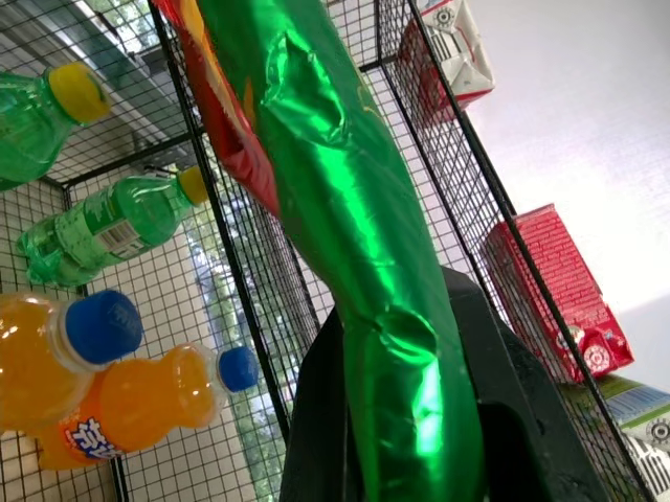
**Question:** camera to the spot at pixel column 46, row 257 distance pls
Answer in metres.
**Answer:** The spot at pixel column 46, row 257 sits about 0.335 metres away.

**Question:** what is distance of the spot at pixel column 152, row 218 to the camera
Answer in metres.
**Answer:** It's 0.330 metres away.

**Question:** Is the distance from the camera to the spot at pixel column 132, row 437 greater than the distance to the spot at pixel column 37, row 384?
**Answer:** Yes

